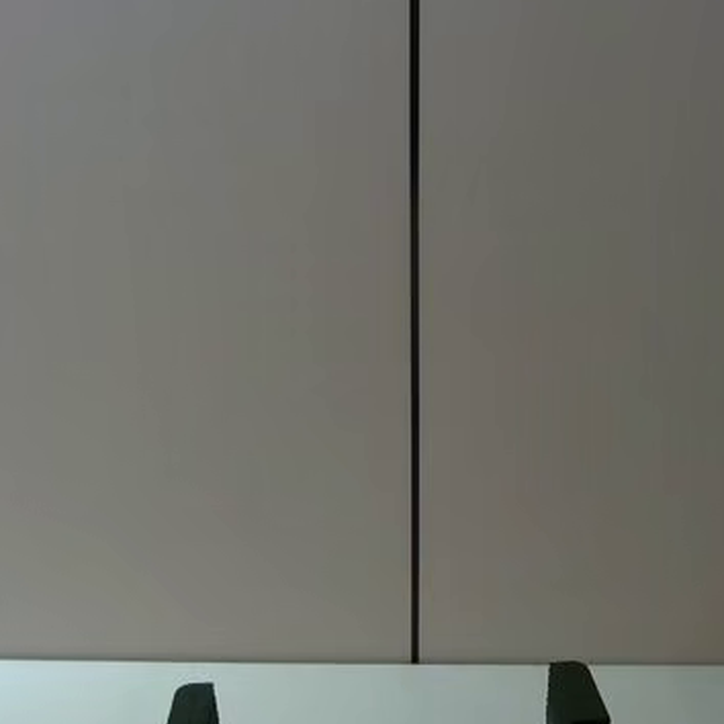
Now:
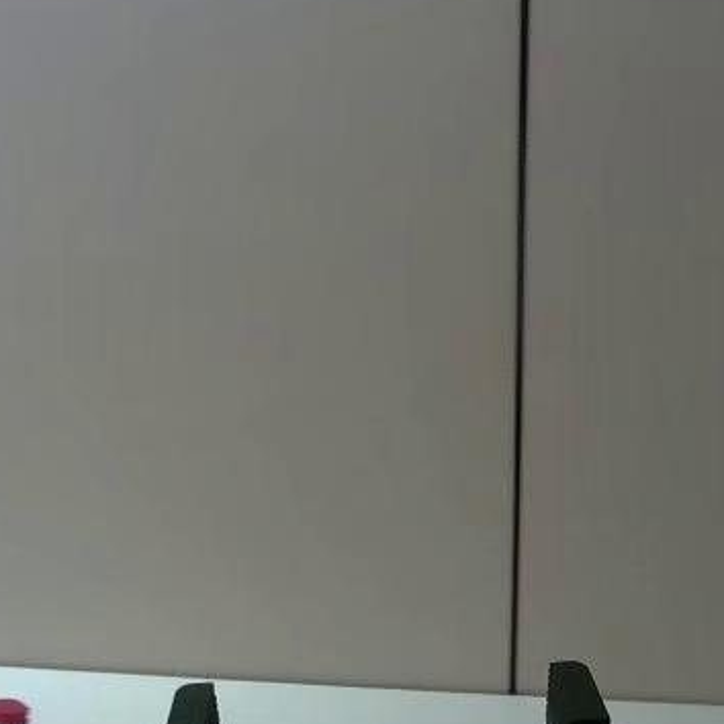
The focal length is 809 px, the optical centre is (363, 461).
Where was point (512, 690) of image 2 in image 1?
[414, 659]
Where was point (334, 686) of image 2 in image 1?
[235, 663]
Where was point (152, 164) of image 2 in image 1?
[23, 117]
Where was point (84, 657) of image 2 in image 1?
out of view
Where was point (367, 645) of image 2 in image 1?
[267, 620]
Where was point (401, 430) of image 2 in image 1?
[296, 400]
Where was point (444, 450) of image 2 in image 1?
[340, 421]
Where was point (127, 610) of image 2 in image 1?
[15, 593]
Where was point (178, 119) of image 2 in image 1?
[50, 69]
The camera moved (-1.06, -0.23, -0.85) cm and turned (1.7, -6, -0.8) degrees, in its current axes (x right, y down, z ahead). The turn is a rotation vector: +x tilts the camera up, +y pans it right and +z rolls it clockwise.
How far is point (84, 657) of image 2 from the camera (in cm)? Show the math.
Same point in image 1: out of view, so can't triangulate
Estimated depth ~ 53.7 cm
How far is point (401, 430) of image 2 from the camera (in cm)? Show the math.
Same point in image 1: (296, 400)
Lens distortion: small
Corrected for the turn = (296, 400) rotated by (-1.7, 6, 0.8) degrees = (382, 424)
Shift in x = 382 - 401 = -19 px
Pixels from centre = 382 - 363 = 19 px
Depth = (focal length * move right - pixels from centre * move ahead) / shift = (809 * (-1.06) - 19 * (-0.85)) / (-19) = (-857.54 - (-16.15)) / (-19) = -841.39 / (-19) = 44.3 cm
